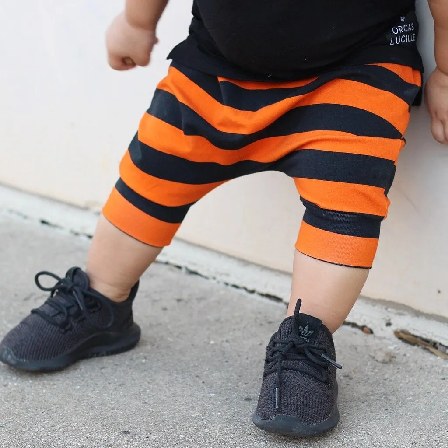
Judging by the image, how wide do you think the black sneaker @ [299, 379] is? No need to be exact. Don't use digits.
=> Sixty-four millimetres
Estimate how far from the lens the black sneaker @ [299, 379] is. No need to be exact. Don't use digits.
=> Eight hundred sixty-three millimetres
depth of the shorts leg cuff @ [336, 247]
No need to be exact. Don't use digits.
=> Eight hundred seventy-eight millimetres
